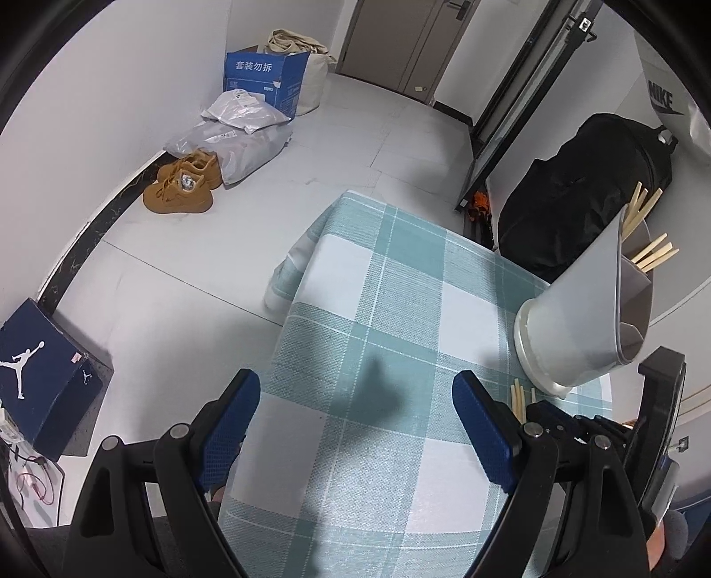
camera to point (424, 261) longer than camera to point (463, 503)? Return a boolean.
True
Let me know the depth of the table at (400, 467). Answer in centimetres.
The camera is 15.9 cm from the table at (400, 467).
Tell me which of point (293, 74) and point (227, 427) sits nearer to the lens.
Point (227, 427) is closer.
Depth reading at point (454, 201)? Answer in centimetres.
106.4 cm or so.
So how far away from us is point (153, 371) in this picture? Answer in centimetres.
I'd estimate 48.0 cm.
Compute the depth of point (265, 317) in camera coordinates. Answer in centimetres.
It's 61.7 cm away.
